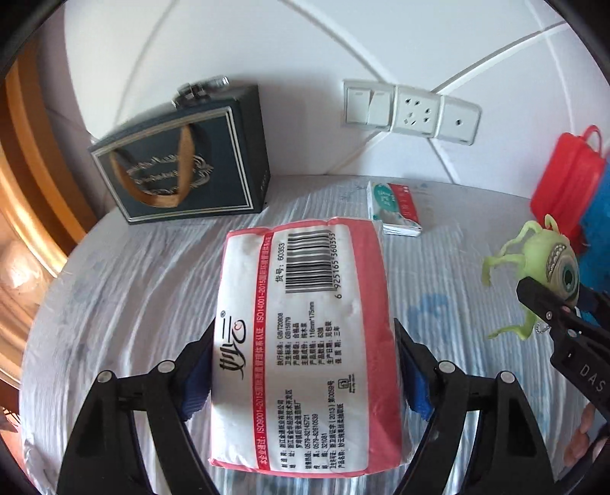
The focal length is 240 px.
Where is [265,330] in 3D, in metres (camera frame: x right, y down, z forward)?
(-0.014, 0.027, 0.082)

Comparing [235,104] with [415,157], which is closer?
[235,104]

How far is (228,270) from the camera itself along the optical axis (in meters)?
0.10

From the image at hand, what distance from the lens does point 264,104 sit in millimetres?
302

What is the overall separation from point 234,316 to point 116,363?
253 mm

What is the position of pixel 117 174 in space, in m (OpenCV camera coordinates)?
(-0.277, -0.123, 0.250)

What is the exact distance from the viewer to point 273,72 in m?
0.26

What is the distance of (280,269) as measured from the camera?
9.3 cm

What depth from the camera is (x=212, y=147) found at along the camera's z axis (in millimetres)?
247

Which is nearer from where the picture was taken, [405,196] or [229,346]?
[229,346]

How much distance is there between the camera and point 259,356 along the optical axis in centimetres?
7.8

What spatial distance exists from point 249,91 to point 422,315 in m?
0.34

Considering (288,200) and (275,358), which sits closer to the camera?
(275,358)

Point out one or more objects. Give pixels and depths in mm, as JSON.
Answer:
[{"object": "tissue pack", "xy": [305, 342], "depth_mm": 78}]

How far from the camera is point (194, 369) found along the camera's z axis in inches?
2.76

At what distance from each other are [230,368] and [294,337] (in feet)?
0.09

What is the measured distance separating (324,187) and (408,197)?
0.448 ft

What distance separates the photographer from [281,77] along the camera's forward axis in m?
0.27
